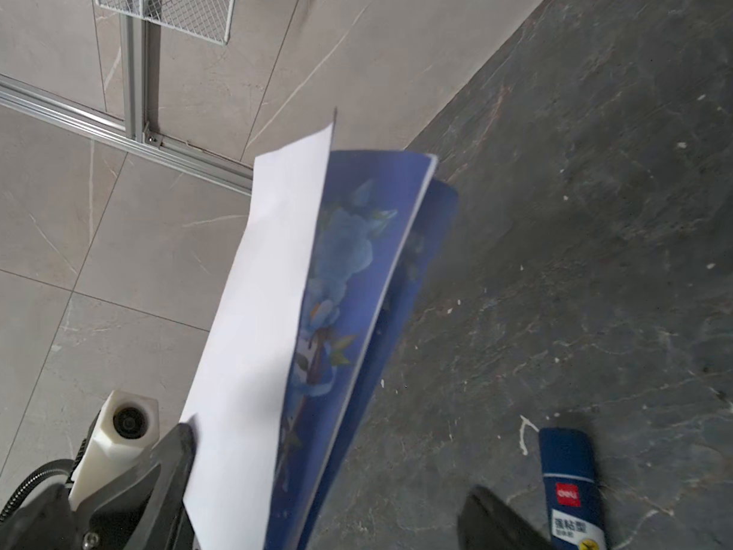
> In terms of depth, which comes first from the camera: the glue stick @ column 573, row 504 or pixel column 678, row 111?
glue stick @ column 573, row 504
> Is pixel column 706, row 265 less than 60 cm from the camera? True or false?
true
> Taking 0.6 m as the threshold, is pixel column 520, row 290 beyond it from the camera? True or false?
false
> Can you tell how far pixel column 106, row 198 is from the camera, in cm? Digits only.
62.2
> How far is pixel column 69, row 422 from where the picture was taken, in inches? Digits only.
19.8
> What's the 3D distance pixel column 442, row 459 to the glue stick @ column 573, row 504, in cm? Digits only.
14.1
